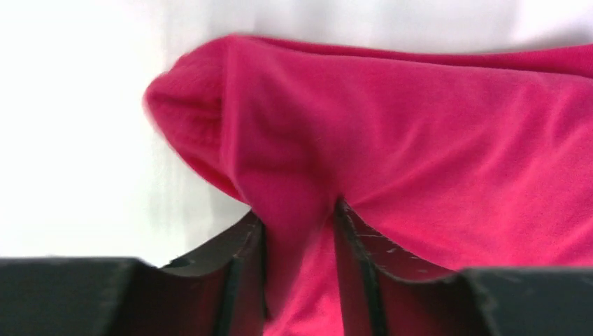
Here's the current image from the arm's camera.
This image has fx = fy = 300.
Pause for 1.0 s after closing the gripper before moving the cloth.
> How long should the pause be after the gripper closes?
1.0 s
> In this picture, how far from the camera is the surface at (181,163) in cm?
13.4 cm
> Depth estimate for the surface at (508,224), please. Measure in cm.
16.0 cm
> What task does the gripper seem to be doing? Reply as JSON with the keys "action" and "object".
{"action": "gripping and handling, possibly to fold or move it", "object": "pinkish-red cloth"}
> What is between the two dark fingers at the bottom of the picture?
It is a bunched-up part of a piece of pinkish-red fabric.
> What's the camera depth reading for the crimson t-shirt at (419,126) in cm?
13.2 cm
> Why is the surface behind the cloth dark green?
The surface isn't dark green; it is white or very pale.
